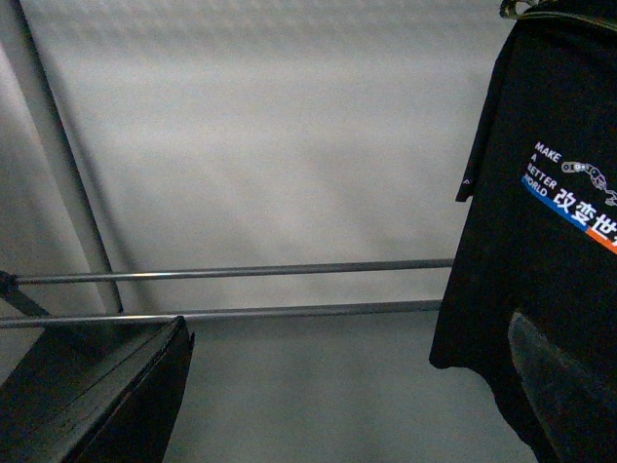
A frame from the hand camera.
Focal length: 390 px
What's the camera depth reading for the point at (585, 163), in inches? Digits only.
20.3
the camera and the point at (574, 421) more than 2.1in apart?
yep
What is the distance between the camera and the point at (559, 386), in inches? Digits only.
3.2
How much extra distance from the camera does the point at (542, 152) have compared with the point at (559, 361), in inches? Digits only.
19.7
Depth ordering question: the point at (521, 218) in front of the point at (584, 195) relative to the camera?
nope
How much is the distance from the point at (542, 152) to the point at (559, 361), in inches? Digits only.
23.6
